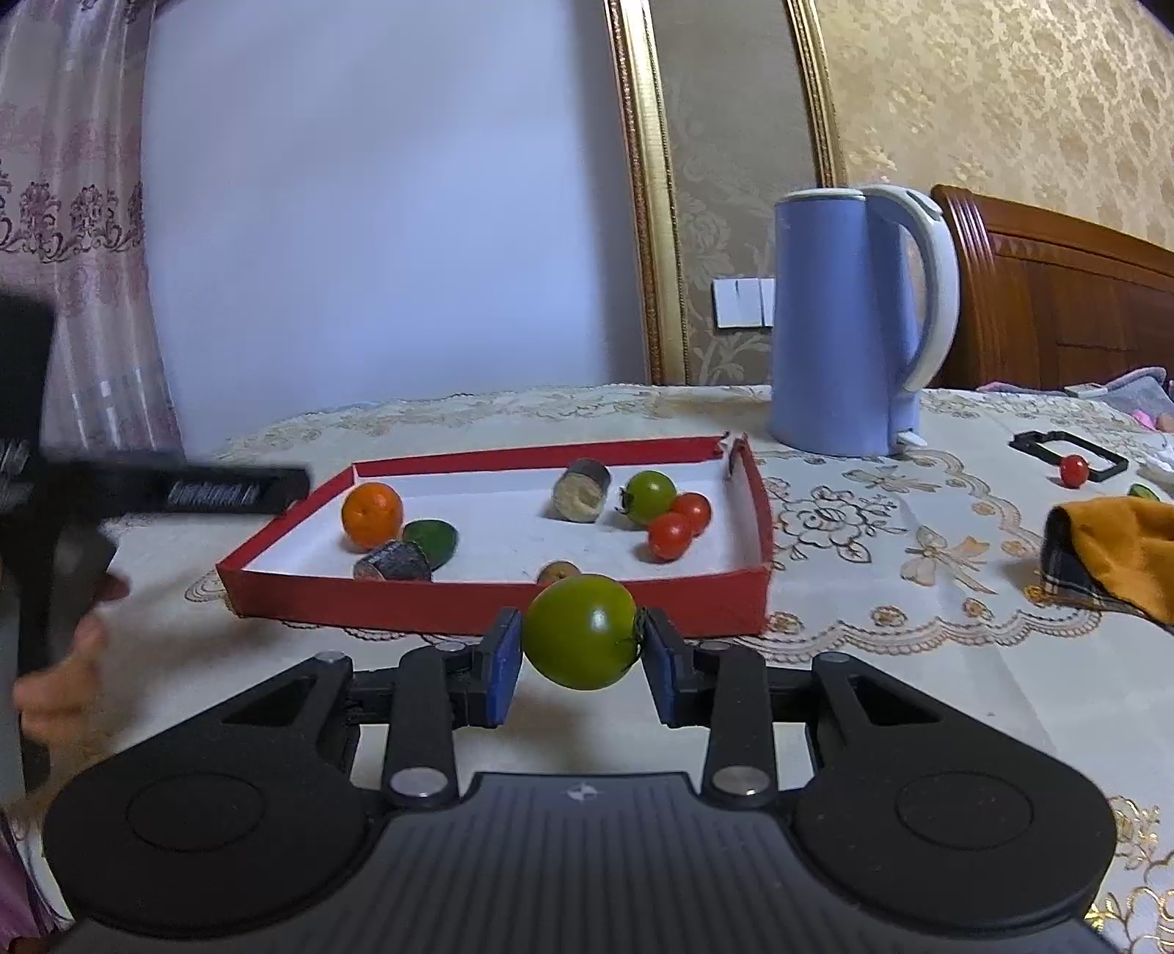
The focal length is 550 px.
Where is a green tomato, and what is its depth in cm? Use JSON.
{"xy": [580, 624], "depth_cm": 13.2}
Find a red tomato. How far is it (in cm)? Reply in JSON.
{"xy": [670, 534], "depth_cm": 30.5}
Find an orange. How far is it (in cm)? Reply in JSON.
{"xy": [373, 508], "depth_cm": 34.9}
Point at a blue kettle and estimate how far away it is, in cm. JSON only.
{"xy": [853, 359], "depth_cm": 41.3}
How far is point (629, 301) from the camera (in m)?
1.055
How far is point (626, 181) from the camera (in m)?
0.964
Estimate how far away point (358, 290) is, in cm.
106.4
